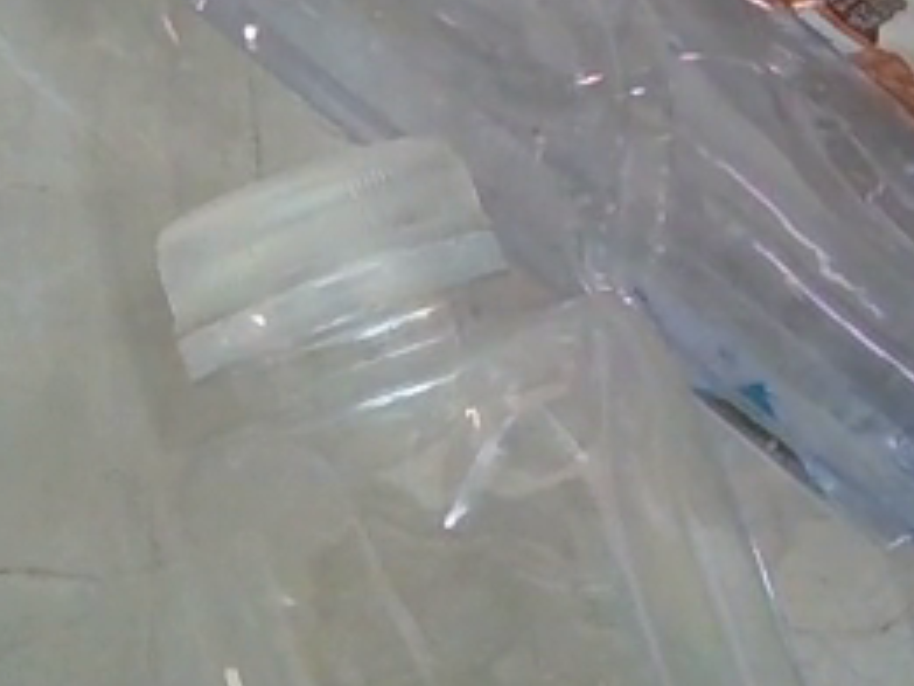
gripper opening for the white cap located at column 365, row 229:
1.7 cm
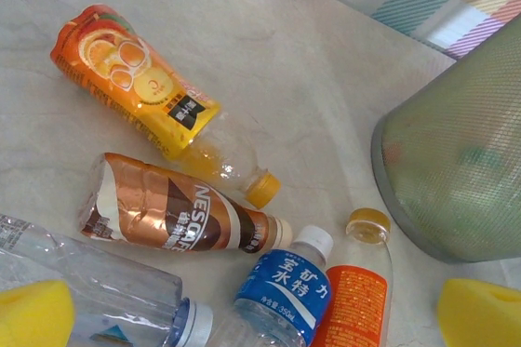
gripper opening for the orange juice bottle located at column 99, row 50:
5.2 cm
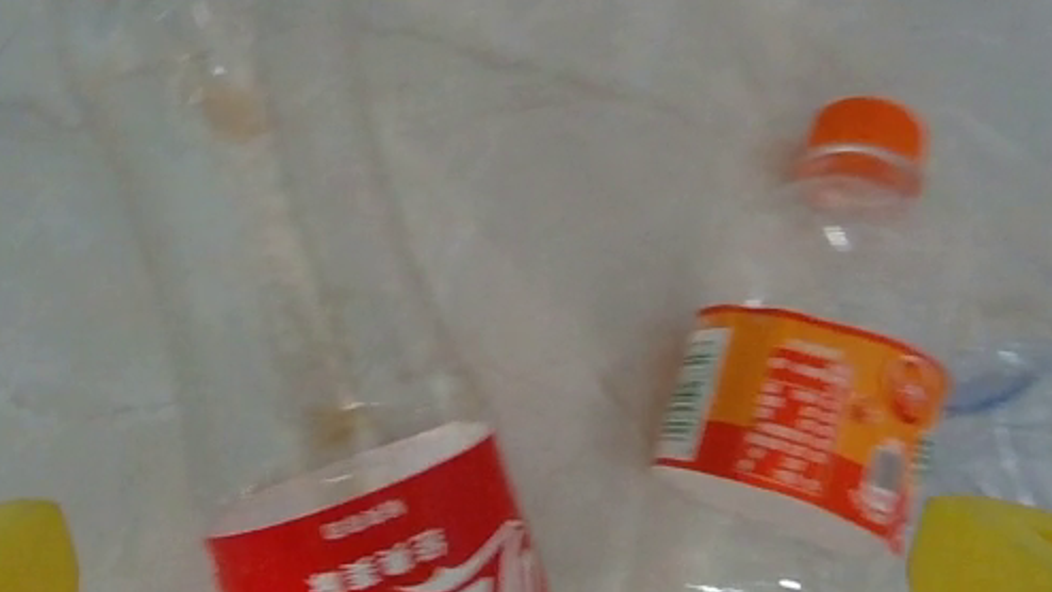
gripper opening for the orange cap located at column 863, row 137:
3.0 cm
